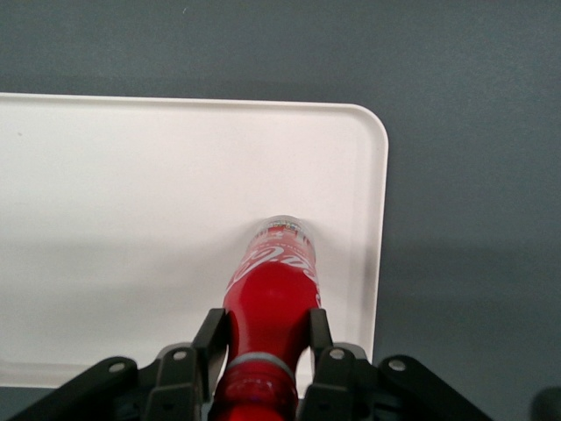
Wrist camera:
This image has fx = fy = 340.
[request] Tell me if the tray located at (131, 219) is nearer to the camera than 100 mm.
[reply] nope
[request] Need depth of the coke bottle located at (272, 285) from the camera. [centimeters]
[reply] around 16.2 cm
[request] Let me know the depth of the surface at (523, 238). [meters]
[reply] around 0.306 m
